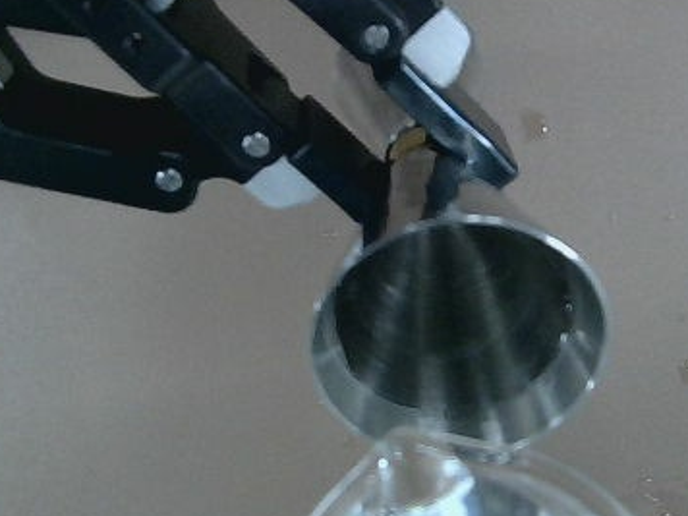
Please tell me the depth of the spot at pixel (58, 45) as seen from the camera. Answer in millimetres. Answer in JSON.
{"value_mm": 376}
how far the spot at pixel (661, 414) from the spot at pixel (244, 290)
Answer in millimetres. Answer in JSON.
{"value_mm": 211}
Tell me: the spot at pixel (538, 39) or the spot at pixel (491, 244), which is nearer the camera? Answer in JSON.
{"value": "spot at pixel (491, 244)"}
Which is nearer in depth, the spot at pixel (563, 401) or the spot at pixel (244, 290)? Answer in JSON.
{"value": "spot at pixel (563, 401)"}
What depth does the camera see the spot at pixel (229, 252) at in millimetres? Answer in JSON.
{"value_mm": 407}
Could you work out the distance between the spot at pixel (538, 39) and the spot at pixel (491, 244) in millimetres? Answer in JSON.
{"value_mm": 252}
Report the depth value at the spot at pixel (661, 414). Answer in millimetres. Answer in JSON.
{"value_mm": 435}
